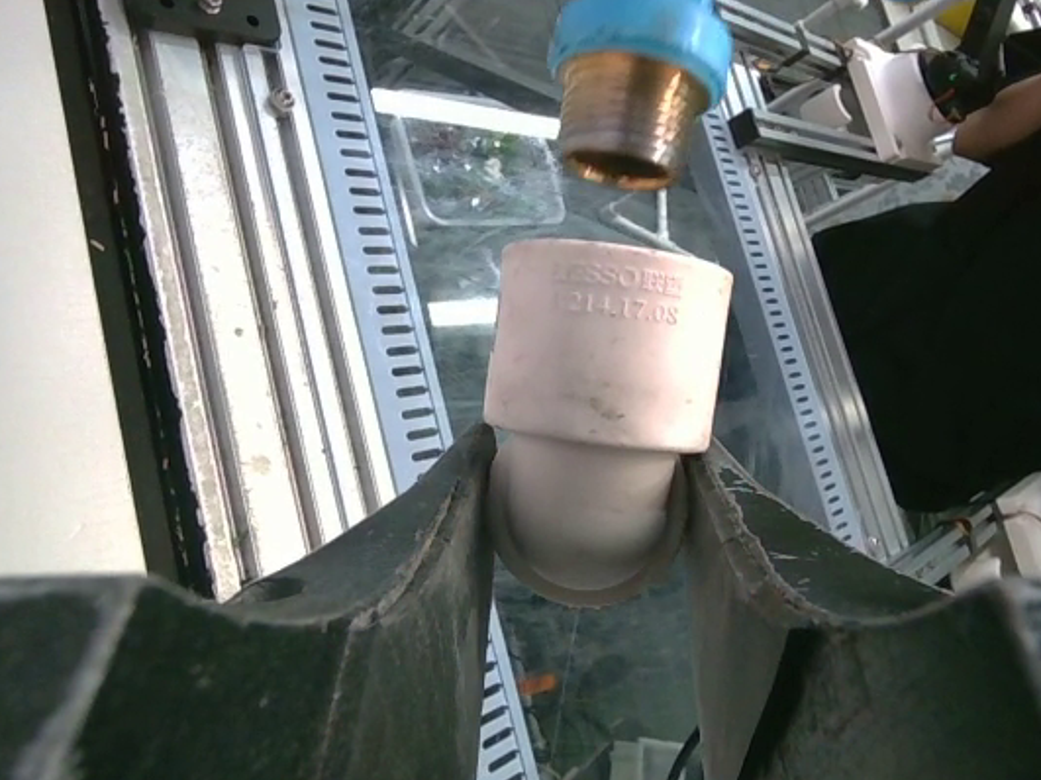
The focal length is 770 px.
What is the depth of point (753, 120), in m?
0.700
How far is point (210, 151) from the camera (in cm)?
35.9
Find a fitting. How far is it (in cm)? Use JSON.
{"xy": [608, 341], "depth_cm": 10.8}
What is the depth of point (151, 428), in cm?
31.3
